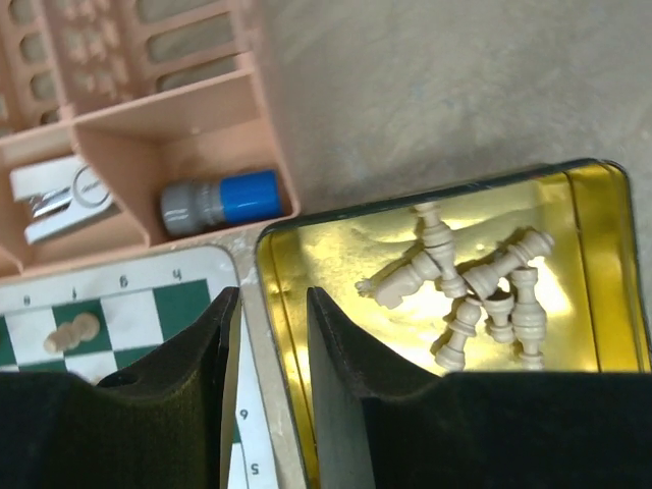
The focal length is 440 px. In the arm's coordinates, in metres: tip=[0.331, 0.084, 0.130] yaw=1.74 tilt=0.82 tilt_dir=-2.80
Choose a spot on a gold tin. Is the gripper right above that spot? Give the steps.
Gold tin: pixel (334, 249)
Spot straight below the gripper: (310, 259)
Gap right in the image ~ 0.014 m
Gap up in the image ~ 0.006 m
Image right, in the arm's axes = (cos(yaw), sin(yaw)) = (cos(1.74), sin(1.74)) = (-0.168, 0.986)
Image up, in the arm's axes = (-sin(yaw), cos(yaw)) = (-0.986, -0.168)
Move = gap right * image right + gap up * image up = 0.014 * (-0.168, 0.986) + 0.006 * (-0.986, -0.168) = (-0.008, 0.013) m
New position = tip + move = (0.331, 0.084) + (-0.008, 0.013) = (0.323, 0.097) m
Distance to move = sqrt((-0.008)**2 + 0.013**2) = 0.015 m
Lined up (within 0.02 m)? 0.015 < 0.02, so yes
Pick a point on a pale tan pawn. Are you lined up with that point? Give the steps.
Pale tan pawn: pixel (76, 331)
Spot straight below the gripper: (310, 259)
Gap right in the image ~ -0.143 m
Gap up in the image ~ -0.047 m
Image right, in the arm's axes = (cos(yaw), sin(yaw)) = (cos(1.74), sin(1.74)) = (-0.168, 0.986)
Image up, in the arm's axes = (-sin(yaw), cos(yaw)) = (-0.986, -0.168)
Move = gap right * image right + gap up * image up = -0.143 * (-0.168, 0.986) + (-0.047) * (-0.986, -0.168) = (0.070, -0.133) m
New position = tip + move = (0.331, 0.084) + (0.070, -0.133) = (0.401, -0.049) m
Distance to move = sqrt(0.070**2 + (-0.133)**2) = 0.150 m
Lined up (within 0.02 m)? 0.150 >= 0.02, so no
